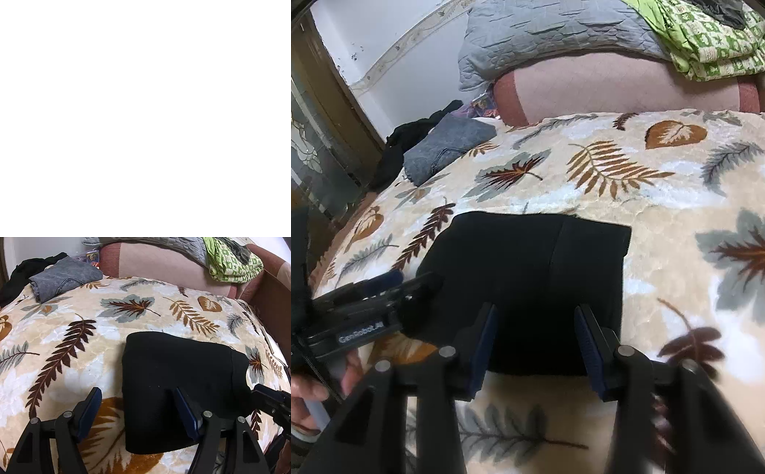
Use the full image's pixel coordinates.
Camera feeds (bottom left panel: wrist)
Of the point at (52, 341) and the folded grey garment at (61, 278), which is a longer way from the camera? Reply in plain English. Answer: The folded grey garment at (61, 278) is further away.
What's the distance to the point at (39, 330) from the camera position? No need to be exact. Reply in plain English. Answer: That's 196 millimeters.
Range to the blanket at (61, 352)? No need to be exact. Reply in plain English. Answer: The blanket at (61, 352) sits about 185 millimeters away.
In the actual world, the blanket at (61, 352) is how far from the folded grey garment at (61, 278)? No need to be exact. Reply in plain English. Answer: Looks like 284 millimeters.
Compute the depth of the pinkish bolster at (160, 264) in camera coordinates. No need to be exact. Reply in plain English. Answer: 457 millimeters or so.
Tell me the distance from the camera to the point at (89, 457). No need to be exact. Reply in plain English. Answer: 102 millimeters, roughly.
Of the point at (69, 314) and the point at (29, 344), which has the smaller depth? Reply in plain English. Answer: The closer one is the point at (29, 344).
